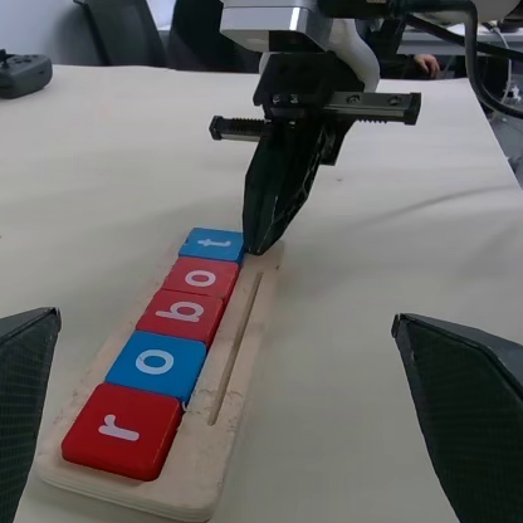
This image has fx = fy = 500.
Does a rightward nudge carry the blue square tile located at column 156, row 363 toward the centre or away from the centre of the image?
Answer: Toward the centre.
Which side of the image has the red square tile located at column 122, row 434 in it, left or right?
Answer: Left.
